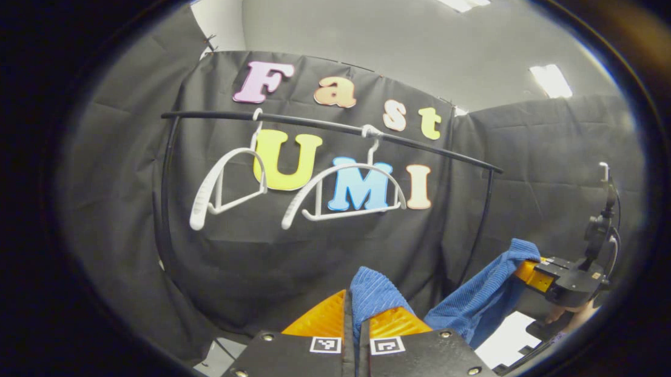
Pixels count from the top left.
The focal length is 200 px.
Operator: depth of the point at column 480, row 256
Options: 153.6 cm | 295.2 cm | 80.0 cm | 41.6 cm
Robot: 80.0 cm
Operator: depth of the garment @ column 374, row 293
Options: 20.0 cm | 10.6 cm | 37.8 cm | 5.6 cm
Robot: 10.6 cm
Operator: Which is at a greater distance from the camera, the point at column 193, row 238 or the point at column 469, row 252?
Options: the point at column 193, row 238 | the point at column 469, row 252
Robot: the point at column 469, row 252
Operator: What's the spatial distance between the garment @ column 374, row 293 and the point at column 193, row 238?
Options: 151.3 cm | 92.1 cm | 56.1 cm
Robot: 92.1 cm
Operator: Pick the nearer of the point at column 400, row 242 and the point at column 267, row 100.
Options: the point at column 400, row 242 | the point at column 267, row 100
Robot: the point at column 267, row 100
